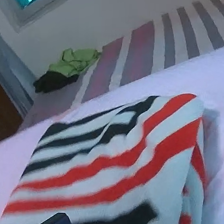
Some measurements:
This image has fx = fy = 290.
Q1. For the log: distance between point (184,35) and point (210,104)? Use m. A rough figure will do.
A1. ~1.04 m.

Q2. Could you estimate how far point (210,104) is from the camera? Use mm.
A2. ~348 mm.

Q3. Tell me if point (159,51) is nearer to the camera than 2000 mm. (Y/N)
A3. Y.

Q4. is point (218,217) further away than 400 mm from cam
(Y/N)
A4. N.

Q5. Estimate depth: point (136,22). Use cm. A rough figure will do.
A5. ~182 cm.

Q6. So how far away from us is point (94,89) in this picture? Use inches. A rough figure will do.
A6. ~53 in.

